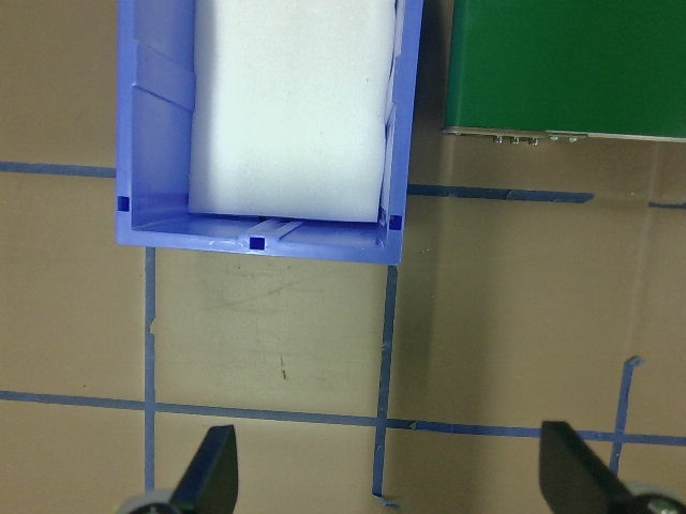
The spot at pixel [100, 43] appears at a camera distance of 46 centimetres.
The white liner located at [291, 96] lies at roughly 43 centimetres from the camera.
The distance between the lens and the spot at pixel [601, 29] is 37 centimetres.
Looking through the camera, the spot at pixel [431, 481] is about 51 centimetres away.
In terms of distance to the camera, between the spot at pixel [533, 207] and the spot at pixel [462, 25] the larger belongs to the spot at pixel [533, 207].
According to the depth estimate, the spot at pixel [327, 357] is 50 centimetres from the camera.
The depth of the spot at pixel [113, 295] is 50 centimetres.
